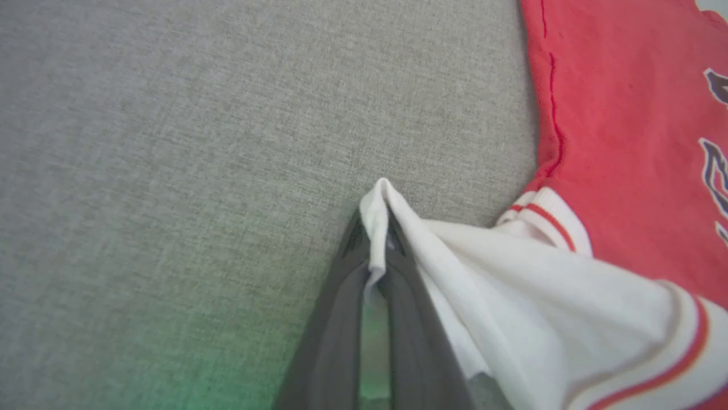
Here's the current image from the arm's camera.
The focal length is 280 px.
Prompt: How far is the white sleeve at (x=512, y=273) from where the picture was taken (m)? Leave out the unit.
Response: 0.088

Prompt: Who's farther from the camera here, pixel (x=182, y=226) or pixel (x=645, y=139)?
Response: pixel (x=645, y=139)

Prompt: Find the distance between the white sleeve at (x=512, y=273) and pixel (x=392, y=286). Measure in m. Leave out the unit.
Response: 0.044

Prompt: Compute the depth of pixel (x=392, y=286) in camera coordinates. Measure in m. Leave out the unit.
Response: 0.072

Prompt: Tell me the distance from the camera to pixel (x=81, y=298). Measure in m. Leave out the unit.
Response: 0.076

Prompt: Can you measure pixel (x=249, y=76) to pixel (x=645, y=139) (m)? Leave out the unit.
Response: 0.177

